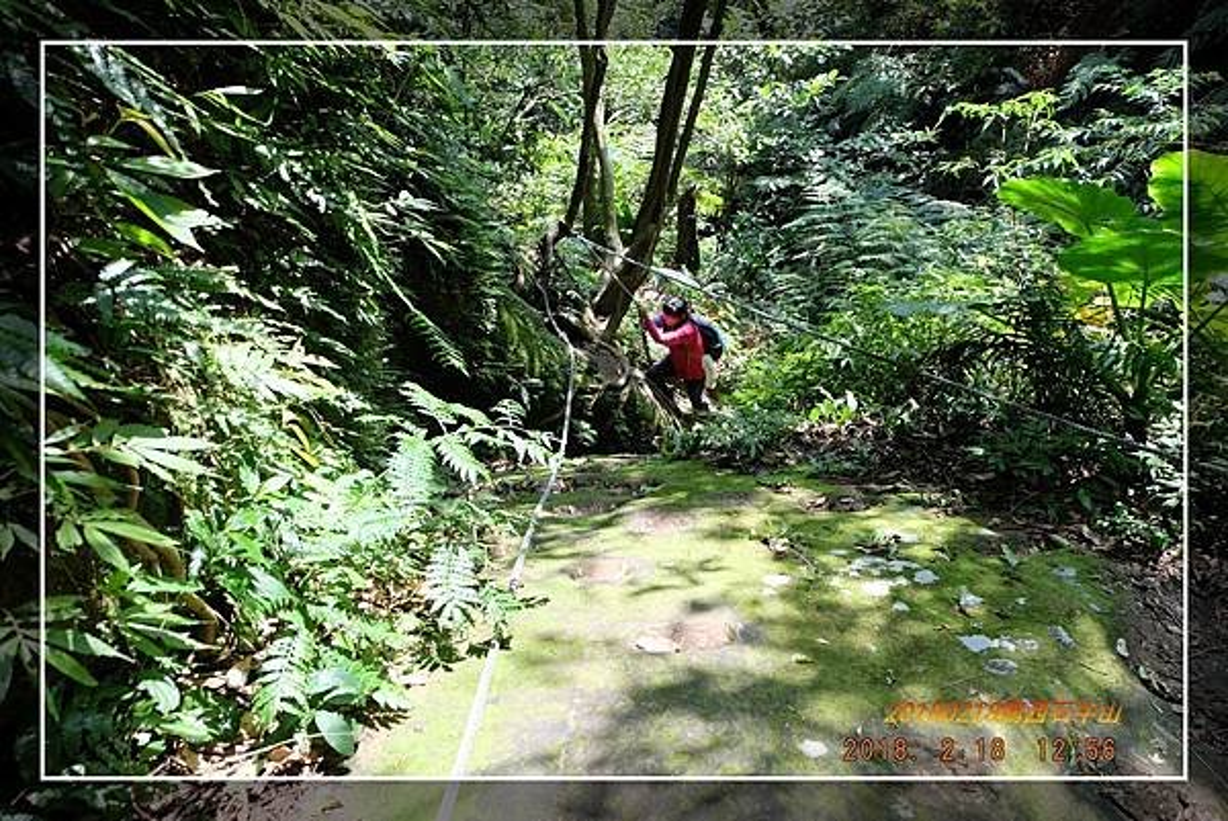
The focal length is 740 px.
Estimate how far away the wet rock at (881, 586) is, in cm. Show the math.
Endpoints: (861, 588), (906, 584)
Actual size ≈ 14.8 cm
Size in the image = sqrt((906 - 861)^2 + (588 - 584)^2) = 45 px
Distance = focal length * actual size / size in the image = 740 * 14.8 / 45 = 243.4 cm
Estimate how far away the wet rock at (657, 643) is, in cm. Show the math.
Endpoints: (633, 643), (680, 646)
Actual size ≈ 12.7 cm
Size in the image = sqrt((680 - 633)^2 + (646 - 643)^2) = 47 px
Distance = focal length * actual size / size in the image = 740 * 12.7 / 47 = 200.0 cm
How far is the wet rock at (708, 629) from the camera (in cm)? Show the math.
Endpoints: (671, 639), (757, 630)
Actual size ≈ 24.5 cm
Size in the image = sqrt((757 - 671)^2 + (639 - 630)^2) = 86 px
Distance = focal length * actual size / size in the image = 740 * 24.5 / 86 = 210.8 cm
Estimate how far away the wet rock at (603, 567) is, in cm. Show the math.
Endpoints: (566, 567), (652, 571)
Actual size ≈ 30.2 cm
Size in the image = sqrt((652 - 566)^2 + (571 - 567)^2) = 86 px
Distance = focal length * actual size / size in the image = 740 * 30.2 / 86 = 259.9 cm
